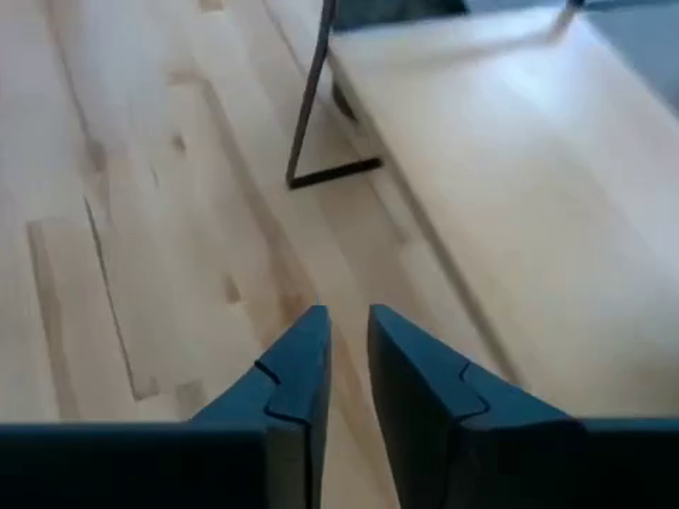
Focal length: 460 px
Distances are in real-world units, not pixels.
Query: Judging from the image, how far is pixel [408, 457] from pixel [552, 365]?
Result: about 146 mm
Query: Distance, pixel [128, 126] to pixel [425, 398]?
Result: about 394 mm
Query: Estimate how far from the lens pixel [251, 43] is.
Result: about 462 mm
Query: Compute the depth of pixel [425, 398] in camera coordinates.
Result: about 68 mm
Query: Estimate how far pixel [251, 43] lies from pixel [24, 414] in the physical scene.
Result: about 381 mm
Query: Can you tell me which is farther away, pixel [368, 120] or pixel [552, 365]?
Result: pixel [368, 120]
